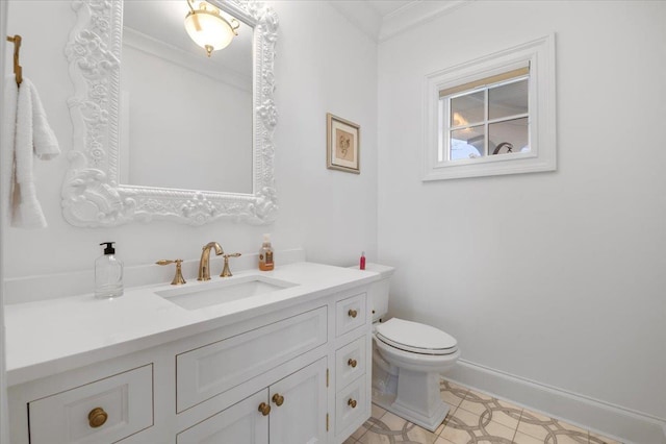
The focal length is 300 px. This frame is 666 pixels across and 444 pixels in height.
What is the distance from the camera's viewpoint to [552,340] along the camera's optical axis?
5.66 ft

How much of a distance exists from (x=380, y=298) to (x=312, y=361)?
3.12ft

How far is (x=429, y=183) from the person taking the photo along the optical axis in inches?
85.8

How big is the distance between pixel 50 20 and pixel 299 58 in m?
1.14

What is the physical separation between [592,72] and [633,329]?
135cm

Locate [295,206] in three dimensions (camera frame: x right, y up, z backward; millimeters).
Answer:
(-225, 89, -1775)

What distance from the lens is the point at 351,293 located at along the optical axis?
1305 mm

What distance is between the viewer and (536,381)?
5.80ft

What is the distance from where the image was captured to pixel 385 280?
79.8 inches

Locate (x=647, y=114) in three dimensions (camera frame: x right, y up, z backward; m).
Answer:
(1.54, 0.53, -1.47)

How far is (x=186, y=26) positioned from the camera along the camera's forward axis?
4.30ft

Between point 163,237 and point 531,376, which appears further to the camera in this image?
point 531,376

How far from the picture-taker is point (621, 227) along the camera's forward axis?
1.53 metres

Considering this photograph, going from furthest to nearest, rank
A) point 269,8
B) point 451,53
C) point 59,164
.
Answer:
point 451,53
point 269,8
point 59,164

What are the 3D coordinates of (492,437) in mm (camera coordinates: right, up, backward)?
(823, -1108, -1548)

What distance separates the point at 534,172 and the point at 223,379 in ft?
6.21

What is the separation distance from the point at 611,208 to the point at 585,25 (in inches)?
39.0

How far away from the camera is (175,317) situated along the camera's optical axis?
0.80 metres

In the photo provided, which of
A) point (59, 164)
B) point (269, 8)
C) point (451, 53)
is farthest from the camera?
point (451, 53)

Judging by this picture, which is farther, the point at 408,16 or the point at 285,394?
the point at 408,16

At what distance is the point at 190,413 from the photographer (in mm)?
784

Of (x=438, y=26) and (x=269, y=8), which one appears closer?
(x=269, y=8)

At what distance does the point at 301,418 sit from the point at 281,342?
0.33 m
